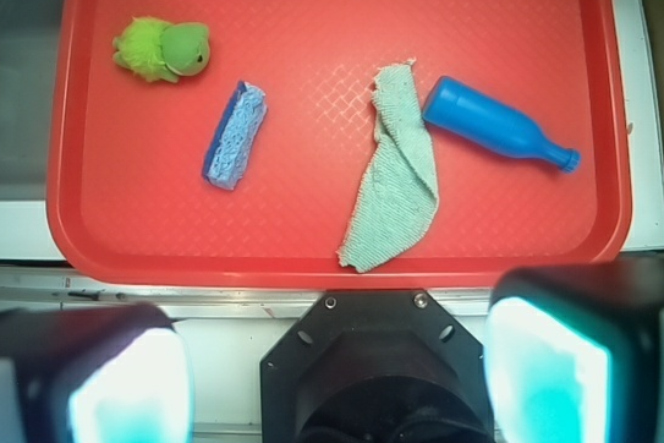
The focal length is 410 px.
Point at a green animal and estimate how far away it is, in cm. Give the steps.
Location: (158, 49)
Edges: (115, 47), (208, 52)
Apparent size = sqrt((208 - 115)^2 + (52 - 47)^2) = 93 px
Actual size ≈ 6.4 cm
Distance = focal length * actual size / apparent size = 410 * 6.4 / 93 = 28.2 cm
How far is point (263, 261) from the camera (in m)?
0.28
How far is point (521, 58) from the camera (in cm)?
29.6
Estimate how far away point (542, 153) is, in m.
0.27
